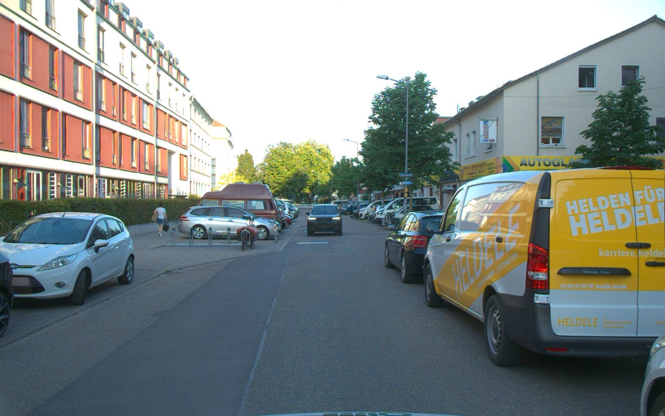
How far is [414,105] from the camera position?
3503 cm

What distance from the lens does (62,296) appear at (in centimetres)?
898

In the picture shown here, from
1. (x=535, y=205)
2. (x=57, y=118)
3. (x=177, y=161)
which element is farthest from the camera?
(x=177, y=161)

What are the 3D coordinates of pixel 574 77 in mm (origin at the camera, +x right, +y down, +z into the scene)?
(13940, -7137, 32963)

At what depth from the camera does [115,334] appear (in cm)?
734

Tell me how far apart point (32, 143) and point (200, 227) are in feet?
41.9

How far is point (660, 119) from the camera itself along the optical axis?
33.4 metres

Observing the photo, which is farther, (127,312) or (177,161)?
(177,161)

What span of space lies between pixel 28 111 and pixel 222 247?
16.8 meters

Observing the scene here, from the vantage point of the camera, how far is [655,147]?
27.3 meters

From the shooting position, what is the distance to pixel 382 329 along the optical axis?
717cm

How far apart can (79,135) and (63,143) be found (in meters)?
2.28

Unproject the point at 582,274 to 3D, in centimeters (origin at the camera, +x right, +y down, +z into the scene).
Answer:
(198, 54, 453)

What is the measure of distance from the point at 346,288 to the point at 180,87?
5708cm

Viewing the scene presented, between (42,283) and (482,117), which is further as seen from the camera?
(482,117)

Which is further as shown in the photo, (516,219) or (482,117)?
(482,117)

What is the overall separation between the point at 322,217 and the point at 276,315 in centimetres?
1984

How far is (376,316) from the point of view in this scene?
7.95m

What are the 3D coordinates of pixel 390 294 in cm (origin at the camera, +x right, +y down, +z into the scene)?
(94, 153, 993)

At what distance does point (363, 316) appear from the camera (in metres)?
7.91

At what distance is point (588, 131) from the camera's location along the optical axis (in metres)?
29.2

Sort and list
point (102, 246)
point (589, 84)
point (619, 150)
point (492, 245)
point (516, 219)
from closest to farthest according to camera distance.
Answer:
point (516, 219) → point (492, 245) → point (102, 246) → point (619, 150) → point (589, 84)

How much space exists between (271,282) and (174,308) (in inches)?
115
